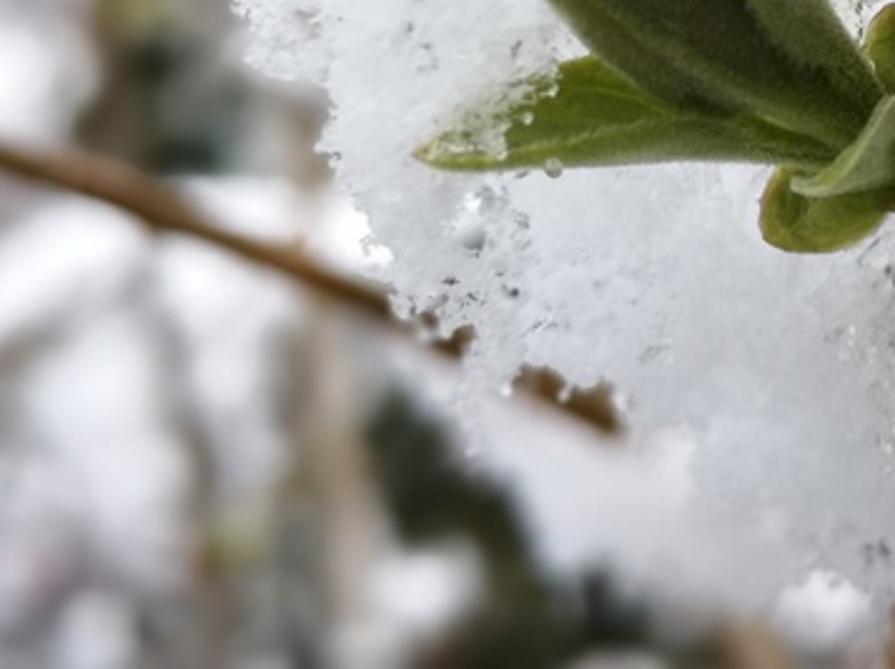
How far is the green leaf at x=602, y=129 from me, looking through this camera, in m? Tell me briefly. The depth is 0.116 meters.
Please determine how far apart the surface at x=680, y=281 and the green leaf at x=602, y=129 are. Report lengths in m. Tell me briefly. It's about 0.016 meters.
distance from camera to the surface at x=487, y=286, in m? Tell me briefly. The camera is 0.127 meters from the surface at x=487, y=286.
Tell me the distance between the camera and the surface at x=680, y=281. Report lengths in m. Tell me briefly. It's roughly 0.129 meters from the lens.
